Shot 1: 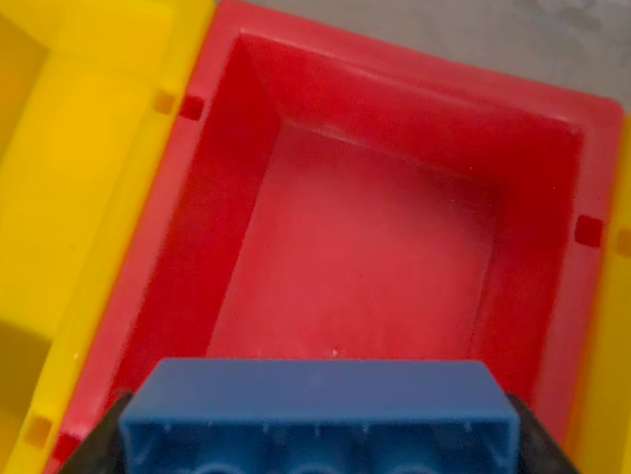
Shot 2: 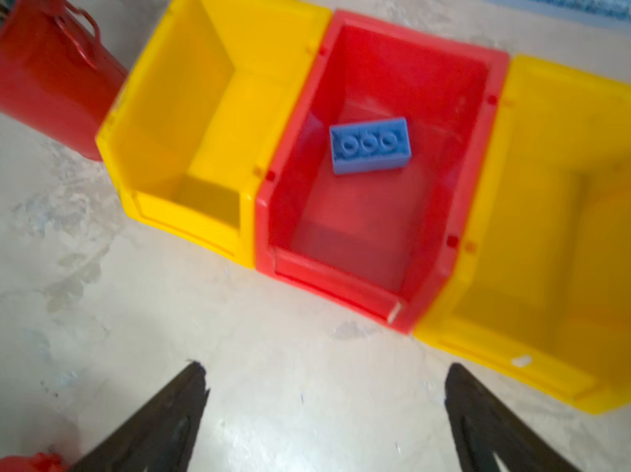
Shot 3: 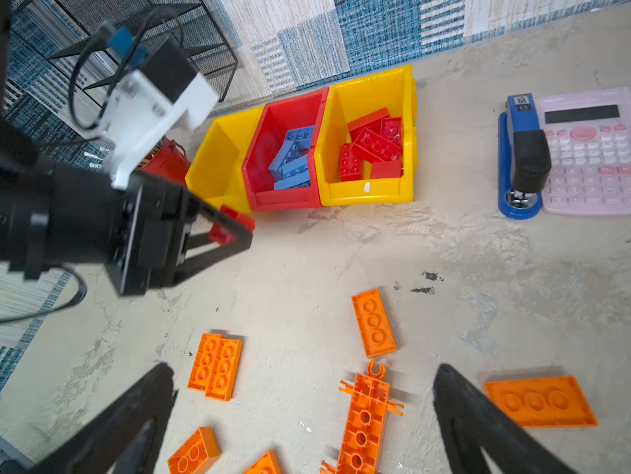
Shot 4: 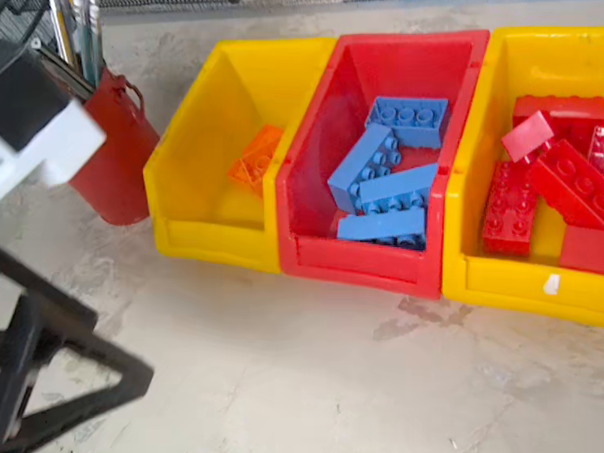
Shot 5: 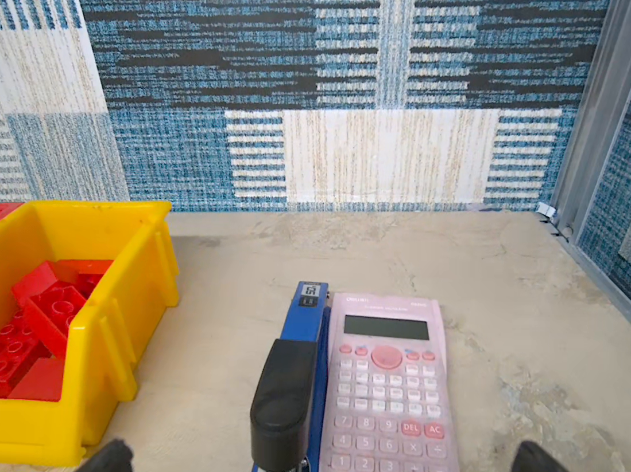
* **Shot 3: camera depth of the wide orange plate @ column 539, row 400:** 22.2 centimeters
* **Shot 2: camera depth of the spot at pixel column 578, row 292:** 18.8 centimeters
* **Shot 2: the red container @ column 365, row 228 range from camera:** 22.4 centimeters
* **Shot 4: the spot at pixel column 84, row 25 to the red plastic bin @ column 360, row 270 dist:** 27.7 centimeters
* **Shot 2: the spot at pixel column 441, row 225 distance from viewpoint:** 15.7 centimeters
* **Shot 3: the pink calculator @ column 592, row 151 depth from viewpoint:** 29.2 centimeters
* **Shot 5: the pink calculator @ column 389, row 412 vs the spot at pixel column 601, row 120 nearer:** the pink calculator @ column 389, row 412
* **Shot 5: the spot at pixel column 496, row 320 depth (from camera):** 31.2 centimeters
